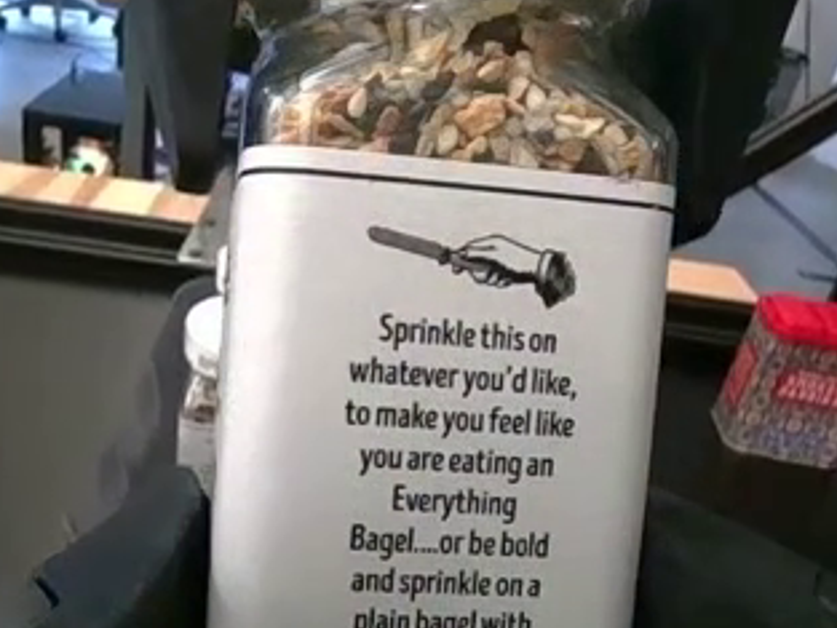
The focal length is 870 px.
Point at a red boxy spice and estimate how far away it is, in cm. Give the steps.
Location: (816, 354)
Endpoints: (772, 459), (836, 306)
Size in the image = √((836 - 772)² + (459 - 306)²) = 166 px
Physical size ≈ 9.0 cm
Depth = focal length × physical size / size in the image = 870 × 9.0 / 166 = 47.2 cm
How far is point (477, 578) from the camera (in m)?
0.08
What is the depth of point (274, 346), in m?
0.08
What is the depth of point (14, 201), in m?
0.62
